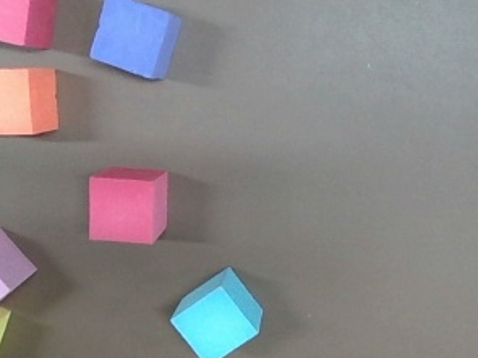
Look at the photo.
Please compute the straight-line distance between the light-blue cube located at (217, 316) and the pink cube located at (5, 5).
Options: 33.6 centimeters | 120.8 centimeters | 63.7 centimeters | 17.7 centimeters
33.6 centimeters
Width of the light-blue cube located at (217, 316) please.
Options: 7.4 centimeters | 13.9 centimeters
7.4 centimeters
